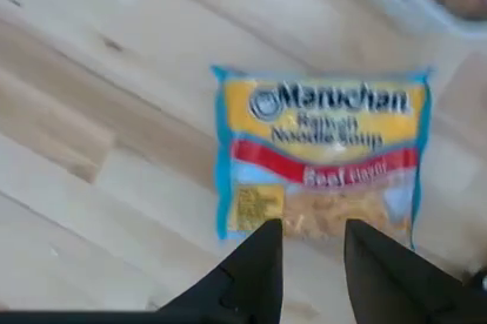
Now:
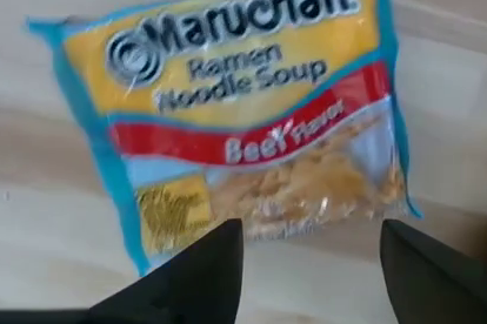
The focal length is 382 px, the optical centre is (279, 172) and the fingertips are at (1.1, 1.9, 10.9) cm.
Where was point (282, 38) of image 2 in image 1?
[360, 116]
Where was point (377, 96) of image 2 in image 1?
[408, 167]
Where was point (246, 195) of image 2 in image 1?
[308, 207]
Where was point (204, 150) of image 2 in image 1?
[290, 171]
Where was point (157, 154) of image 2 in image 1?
[260, 166]
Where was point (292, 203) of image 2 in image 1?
[337, 220]
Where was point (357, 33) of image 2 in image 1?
[405, 126]
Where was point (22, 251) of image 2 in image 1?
[125, 207]
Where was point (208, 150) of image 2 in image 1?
[293, 172]
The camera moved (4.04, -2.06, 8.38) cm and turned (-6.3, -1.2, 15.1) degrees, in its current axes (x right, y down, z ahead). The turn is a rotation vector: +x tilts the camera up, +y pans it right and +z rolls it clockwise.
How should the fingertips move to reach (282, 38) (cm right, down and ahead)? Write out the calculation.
Same point in image 1: (360, 116)
Lens distortion: small
With the camera's turn undone = (360, 116) rotated by (6.3, 1.2, -15.1) degrees = (347, 51)
Disparity in x = 347 - 282 = 65 px
Pixels from centre = 347 - 279 = 68 px
Depth = (focal length * move right - pixels from centre * move ahead) / disparity = (382 * 4.04 - 68 * 8.38) / 65 = (1543.28 - 569.84) / 65 = 973.44 / 65 = 15.0 cm
Right of the camera = (x - centre x) * depth / focal length = (282 - 279) * 15.0 / 382 = 0.1 cm
Down from the camera = (y - centre y) * depth / focal length = (38 - 172) * 15.0 / 382 = -5.3 cm
Offset = (right, down, depth) - fingertips = (0.1, -5.3, 15.0) - (1.1, 1.9, 10.9) = (-1.0, -7.2, 4.1) cm
Between the fingers? no
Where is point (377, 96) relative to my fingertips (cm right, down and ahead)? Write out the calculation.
Same point in image 1: (408, 167)
Lens distortion: small
With the camera's turn undone = (408, 167) rotated by (6.3, 1.2, -15.1) degrees = (407, 90)
Disparity in x = 407 - 377 = 30 px
Pixels from centre = 407 - 279 = 128 px
Depth = (focal length * move right - pixels from centre * move ahead) / disparity = (382 * 4.04 - 128 * 8.38) / 30 = (1543.28 - 1072.64) / 30 = 470.64 / 30 = 15.7 cm
Right of the camera = (x - centre x) * depth / focal length = (377 - 279) * 15.7 / 382 = 4.0 cm
Down from the camera = (y - centre y) * depth / focal length = (96 - 172) * 15.7 / 382 = -3.1 cm
Offset = (right, down, depth) - fingertips = (4.0, -3.1, 15.7) - (1.1, 1.9, 10.9) = (2.9, -5.0, 4.8) cm
Between the fingers? no
